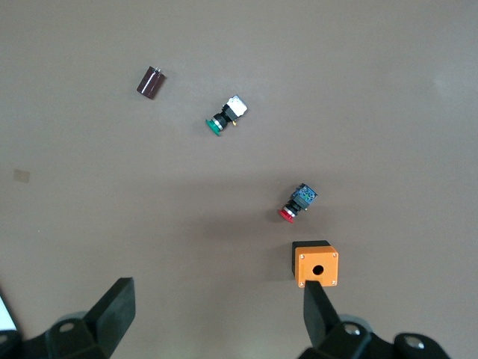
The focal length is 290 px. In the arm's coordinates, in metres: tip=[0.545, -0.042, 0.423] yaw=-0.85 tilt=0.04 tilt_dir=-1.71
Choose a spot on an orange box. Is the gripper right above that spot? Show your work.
Orange box: at (314, 257)
Where the gripper would land: (227, 178)
Error right in the image: about 0.166 m
Error up in the image: about -0.149 m
Image right, in the arm's axes = (cos(yaw), sin(yaw)) = (cos(-0.85), sin(-0.85)) = (0.660, -0.751)
Image up, in the arm's axes = (-sin(yaw), cos(yaw)) = (0.751, 0.660)
Move = error right * image right + error up * image up = 0.166 * (0.660, -0.751) + (-0.149) * (0.751, 0.660) = (-0.002, -0.223) m
Target = tip + move = (0.545, -0.042) + (-0.002, -0.223) = (0.543, -0.265) m
Distance to move = sqrt((-0.002)^2 + (-0.223)^2) = 0.223 m
Lined up (within 0.02 m)? 0.223 >= 0.02, so no
